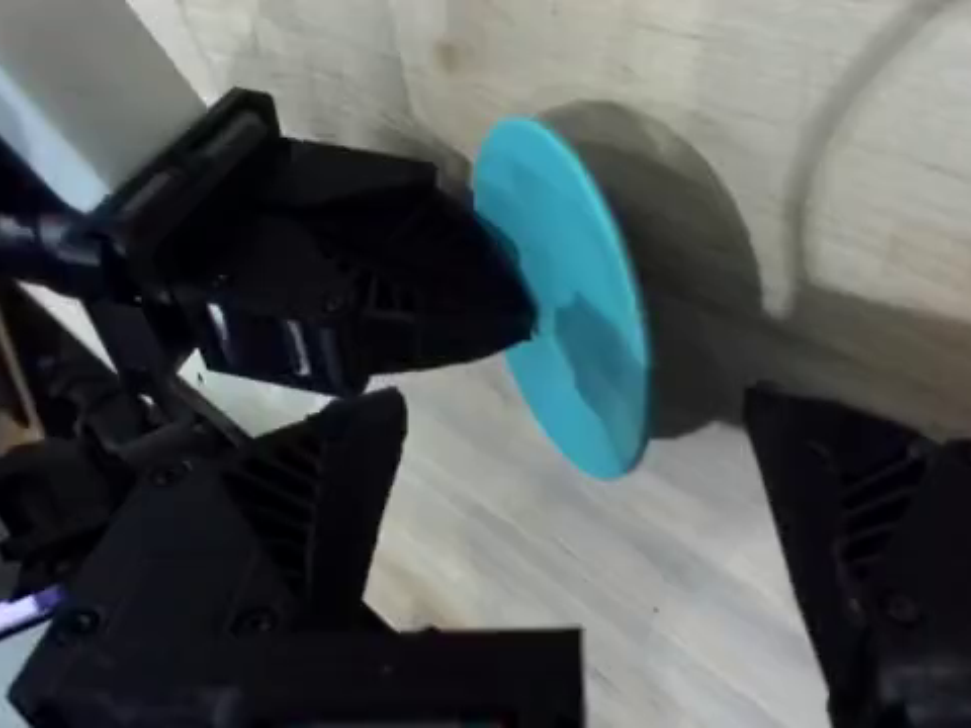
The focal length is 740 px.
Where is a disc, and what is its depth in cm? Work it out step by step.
Pixel: (563, 294)
Opposite edges: (528, 118), (606, 478)
Apparent span = √((606 - 528)² + (478 - 118)²) = 368 px
Real span ≈ 10.9 cm
Distance = focal length × real span / apparent span = 740 × 10.9 / 368 = 21.9 cm
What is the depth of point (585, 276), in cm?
20.7
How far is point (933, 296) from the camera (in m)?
0.179
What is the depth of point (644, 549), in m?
0.285
